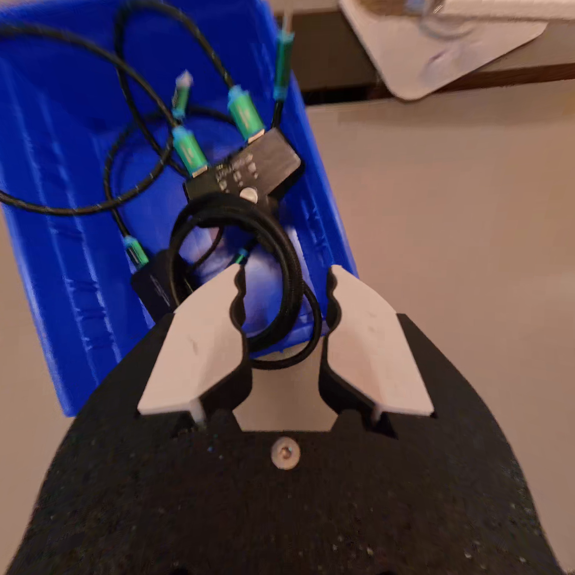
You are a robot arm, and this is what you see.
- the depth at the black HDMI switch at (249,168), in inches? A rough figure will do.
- About 7 inches from the camera.
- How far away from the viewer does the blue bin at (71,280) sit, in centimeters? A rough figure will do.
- That's 19 centimeters.
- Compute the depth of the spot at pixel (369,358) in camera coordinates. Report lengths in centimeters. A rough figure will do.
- The depth is 7 centimeters.
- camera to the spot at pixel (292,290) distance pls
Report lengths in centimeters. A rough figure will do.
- It's about 16 centimeters away.
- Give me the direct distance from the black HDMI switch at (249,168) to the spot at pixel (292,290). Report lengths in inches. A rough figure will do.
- Around 4 inches, point to point.
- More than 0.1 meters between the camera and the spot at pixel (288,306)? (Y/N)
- Y
